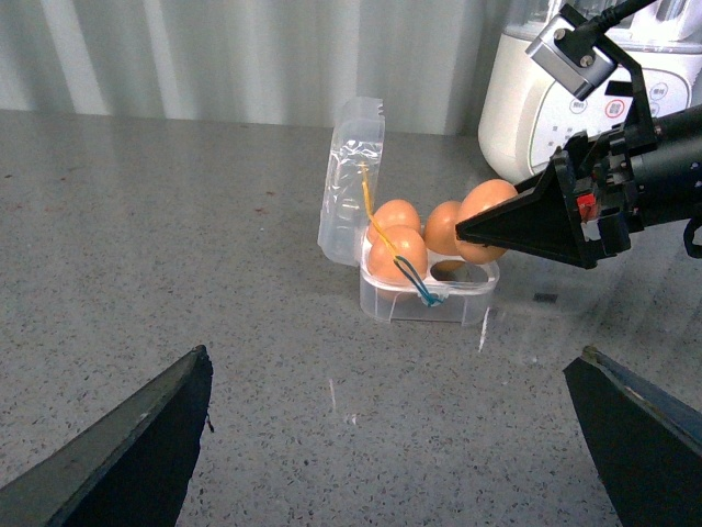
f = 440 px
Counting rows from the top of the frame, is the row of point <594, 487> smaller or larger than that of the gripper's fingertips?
larger
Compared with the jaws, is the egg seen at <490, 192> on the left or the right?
right
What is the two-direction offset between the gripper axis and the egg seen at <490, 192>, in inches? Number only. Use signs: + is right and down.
(3.3, 1.2)
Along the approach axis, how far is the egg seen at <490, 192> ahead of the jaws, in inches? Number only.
7.7
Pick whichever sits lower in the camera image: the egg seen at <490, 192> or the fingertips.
the fingertips
